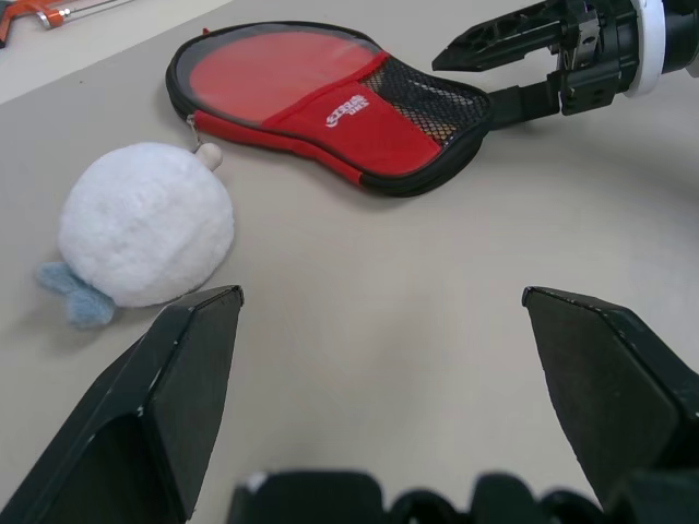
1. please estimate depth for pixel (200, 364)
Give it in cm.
7.5 cm.
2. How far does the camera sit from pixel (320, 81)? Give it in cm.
32.9 cm.
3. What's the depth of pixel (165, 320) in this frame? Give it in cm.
7.4 cm.
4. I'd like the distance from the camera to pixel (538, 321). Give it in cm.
9.8 cm.
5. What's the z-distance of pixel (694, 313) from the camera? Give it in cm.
21.6 cm.
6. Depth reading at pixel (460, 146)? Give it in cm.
28.2 cm.
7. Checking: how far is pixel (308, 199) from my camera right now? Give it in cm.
26.4 cm.
